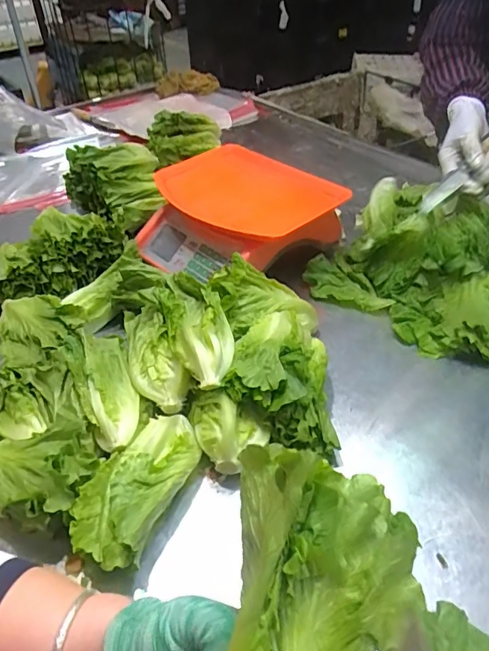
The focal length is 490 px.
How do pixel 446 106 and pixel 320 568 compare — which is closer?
pixel 320 568

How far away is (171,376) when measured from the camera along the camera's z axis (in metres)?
0.58

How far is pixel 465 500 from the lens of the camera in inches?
20.76

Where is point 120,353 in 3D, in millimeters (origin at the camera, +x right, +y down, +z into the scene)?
(-157, 35, 612)

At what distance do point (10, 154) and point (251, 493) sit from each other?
1.15 m

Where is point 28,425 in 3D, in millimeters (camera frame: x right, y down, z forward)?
(-244, 113, 547)

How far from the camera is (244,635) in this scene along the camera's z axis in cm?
22.1

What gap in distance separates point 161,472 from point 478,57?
854mm

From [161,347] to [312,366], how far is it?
0.19 meters

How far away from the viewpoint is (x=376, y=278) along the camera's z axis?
790 mm

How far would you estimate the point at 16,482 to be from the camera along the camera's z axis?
48.2 cm

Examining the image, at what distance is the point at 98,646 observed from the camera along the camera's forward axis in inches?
10.86

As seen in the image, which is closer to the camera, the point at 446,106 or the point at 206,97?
the point at 446,106

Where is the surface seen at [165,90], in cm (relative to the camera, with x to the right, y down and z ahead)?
(-24.4, -72.2, 149.3)

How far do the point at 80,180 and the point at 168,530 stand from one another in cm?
74.3

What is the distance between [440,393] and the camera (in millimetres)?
646

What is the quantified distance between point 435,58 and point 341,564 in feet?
2.95

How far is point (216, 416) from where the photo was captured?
1.763ft

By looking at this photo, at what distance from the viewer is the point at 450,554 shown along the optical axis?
48.5cm

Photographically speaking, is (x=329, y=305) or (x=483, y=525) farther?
(x=329, y=305)

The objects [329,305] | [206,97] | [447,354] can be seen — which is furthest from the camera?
[206,97]

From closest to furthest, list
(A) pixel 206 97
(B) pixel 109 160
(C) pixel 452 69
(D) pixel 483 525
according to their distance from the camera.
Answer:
(D) pixel 483 525 < (C) pixel 452 69 < (B) pixel 109 160 < (A) pixel 206 97

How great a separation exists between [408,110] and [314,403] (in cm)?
193.8
